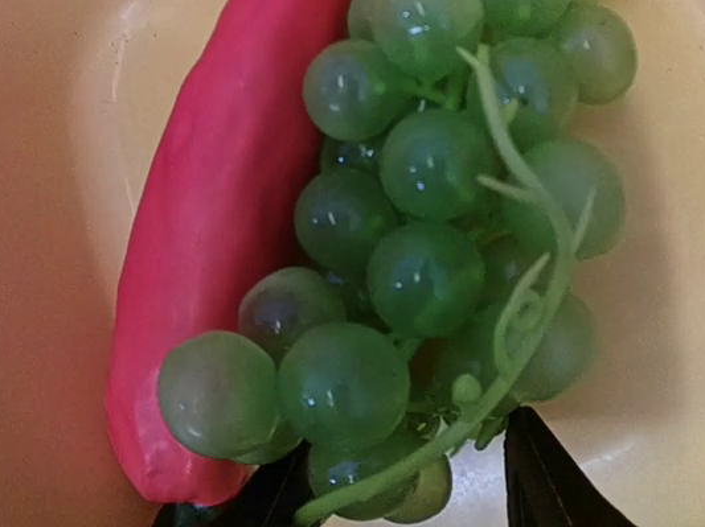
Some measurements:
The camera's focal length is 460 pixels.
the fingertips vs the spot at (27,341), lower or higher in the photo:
Lower
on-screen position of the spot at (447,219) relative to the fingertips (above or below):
Above
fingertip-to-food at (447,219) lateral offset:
Right: 0.006 metres
